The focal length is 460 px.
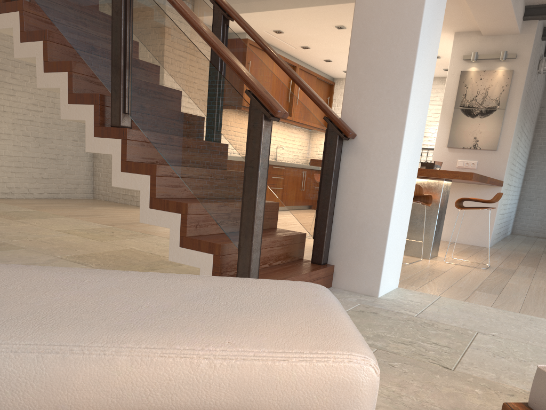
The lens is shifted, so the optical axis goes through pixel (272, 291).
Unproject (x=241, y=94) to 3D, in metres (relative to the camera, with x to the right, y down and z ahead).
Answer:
(-0.23, -1.43, 3.38)

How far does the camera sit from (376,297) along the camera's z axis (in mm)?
3158

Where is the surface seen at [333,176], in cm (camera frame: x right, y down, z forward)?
(40, -76, 308)

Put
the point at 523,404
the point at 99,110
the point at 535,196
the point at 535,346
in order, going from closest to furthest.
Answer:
the point at 523,404 → the point at 535,346 → the point at 99,110 → the point at 535,196

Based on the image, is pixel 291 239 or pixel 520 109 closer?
pixel 291 239

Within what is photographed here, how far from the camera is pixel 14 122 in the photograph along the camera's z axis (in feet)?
21.4

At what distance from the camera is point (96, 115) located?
2.86m

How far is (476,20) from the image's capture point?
563 cm

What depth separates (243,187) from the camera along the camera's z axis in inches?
94.4

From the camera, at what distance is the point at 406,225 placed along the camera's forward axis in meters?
3.35

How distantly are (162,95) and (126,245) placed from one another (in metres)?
1.77

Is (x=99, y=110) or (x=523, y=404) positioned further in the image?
(x=99, y=110)

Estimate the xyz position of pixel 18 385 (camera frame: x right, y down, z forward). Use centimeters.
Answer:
(-37, 14, 68)

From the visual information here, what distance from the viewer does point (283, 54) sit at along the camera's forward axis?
8.31m

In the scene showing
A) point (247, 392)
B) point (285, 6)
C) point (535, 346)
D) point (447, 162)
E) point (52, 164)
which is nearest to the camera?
point (247, 392)

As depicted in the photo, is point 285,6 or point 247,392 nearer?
point 247,392

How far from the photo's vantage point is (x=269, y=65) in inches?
316

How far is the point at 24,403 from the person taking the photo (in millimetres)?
688

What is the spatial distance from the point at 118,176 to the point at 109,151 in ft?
0.56

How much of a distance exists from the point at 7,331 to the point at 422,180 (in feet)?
15.7

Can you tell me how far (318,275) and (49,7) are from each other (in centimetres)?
244

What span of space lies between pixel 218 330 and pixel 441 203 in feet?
15.1

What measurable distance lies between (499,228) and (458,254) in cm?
216
